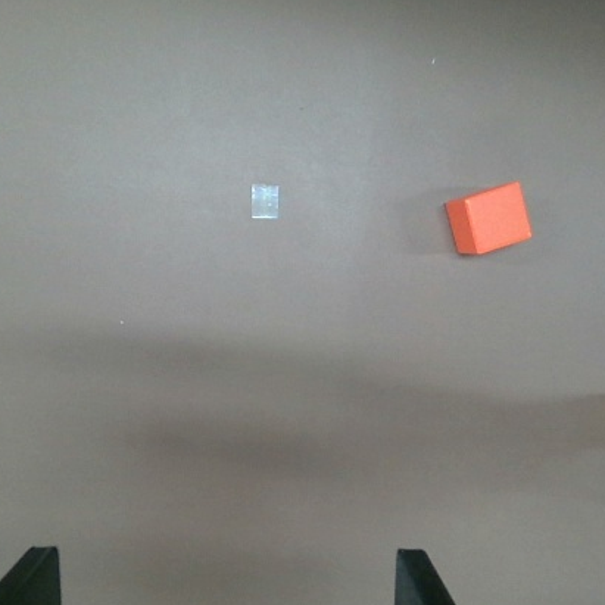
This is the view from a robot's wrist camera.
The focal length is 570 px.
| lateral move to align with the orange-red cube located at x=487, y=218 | right: 19.6 centimeters |
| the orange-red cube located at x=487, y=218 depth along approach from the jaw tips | 32.5 centimeters |
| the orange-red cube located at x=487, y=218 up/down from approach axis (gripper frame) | up: 14.1 centimeters |
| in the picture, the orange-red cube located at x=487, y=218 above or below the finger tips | above |
